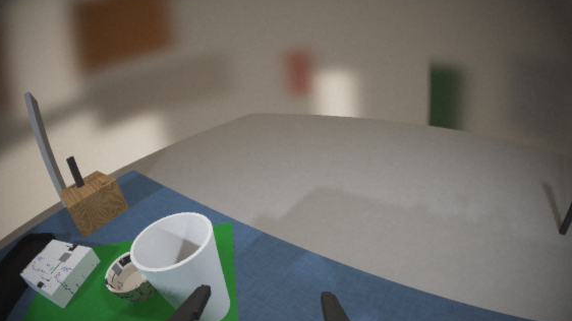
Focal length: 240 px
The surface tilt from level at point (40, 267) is 0°.
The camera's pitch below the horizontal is 22°.
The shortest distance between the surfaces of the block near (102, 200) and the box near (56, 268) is 46 millimetres.
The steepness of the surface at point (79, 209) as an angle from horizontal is 89°.
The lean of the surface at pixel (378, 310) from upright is 90°.
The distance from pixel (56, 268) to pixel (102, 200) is 172 millimetres.
